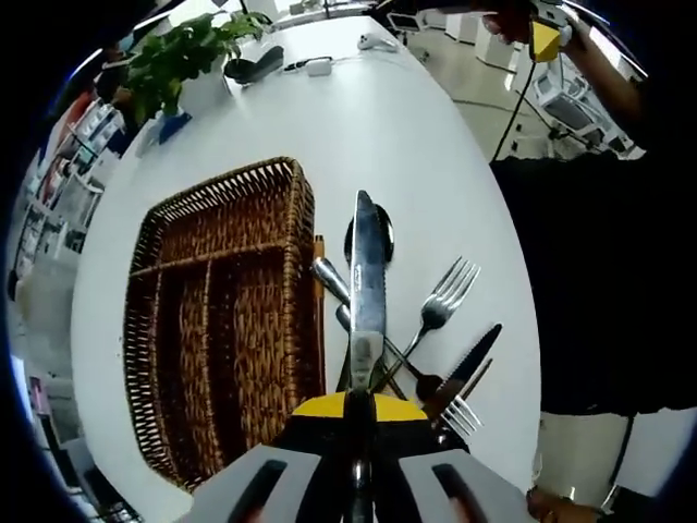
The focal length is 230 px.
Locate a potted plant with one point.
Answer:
(180, 60)

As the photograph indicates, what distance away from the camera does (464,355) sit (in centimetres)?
17.9

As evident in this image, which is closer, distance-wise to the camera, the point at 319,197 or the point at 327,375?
the point at 327,375

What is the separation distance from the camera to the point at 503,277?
0.632 feet

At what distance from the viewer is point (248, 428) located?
6.64 inches

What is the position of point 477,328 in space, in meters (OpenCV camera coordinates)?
(0.103, 0.041, 0.184)

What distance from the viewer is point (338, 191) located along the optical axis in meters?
0.232

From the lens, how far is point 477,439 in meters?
0.156

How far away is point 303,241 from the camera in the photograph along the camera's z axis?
0.187m

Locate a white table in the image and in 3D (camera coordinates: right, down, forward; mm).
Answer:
(403, 120), at (59, -227, 259)

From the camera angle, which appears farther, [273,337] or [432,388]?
[273,337]

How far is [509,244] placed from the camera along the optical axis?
20.0 centimetres

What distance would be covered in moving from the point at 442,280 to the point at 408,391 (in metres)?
0.102

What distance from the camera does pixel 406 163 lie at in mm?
235

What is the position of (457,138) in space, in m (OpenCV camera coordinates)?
(0.129, -0.192, 0.243)

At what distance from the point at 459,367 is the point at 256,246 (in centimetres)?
19.0

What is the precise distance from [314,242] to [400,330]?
0.111 m

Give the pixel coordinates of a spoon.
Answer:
(388, 233)

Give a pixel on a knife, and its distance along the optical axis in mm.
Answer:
(368, 278), 112 mm

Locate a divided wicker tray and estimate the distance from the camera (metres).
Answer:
[218,327], 0.173 metres

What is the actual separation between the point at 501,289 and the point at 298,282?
18.2 cm

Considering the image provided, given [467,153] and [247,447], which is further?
[467,153]
